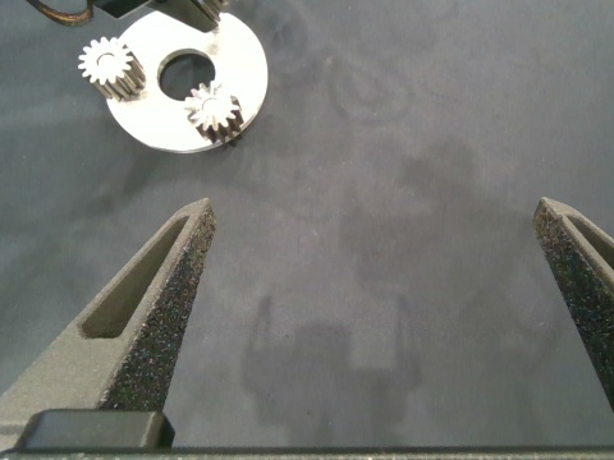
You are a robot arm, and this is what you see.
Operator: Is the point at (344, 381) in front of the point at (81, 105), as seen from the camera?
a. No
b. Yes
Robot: b
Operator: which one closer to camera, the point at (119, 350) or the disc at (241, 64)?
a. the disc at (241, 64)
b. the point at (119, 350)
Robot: b
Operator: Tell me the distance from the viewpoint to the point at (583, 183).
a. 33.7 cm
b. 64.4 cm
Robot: a
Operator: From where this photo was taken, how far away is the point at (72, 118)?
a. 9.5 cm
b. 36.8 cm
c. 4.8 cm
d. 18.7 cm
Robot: b
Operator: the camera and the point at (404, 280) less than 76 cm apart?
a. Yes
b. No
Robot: a
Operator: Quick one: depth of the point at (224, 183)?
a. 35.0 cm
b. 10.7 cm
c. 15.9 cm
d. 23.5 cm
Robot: a
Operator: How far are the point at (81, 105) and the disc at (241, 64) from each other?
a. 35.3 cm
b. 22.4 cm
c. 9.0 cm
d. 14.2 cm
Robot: d
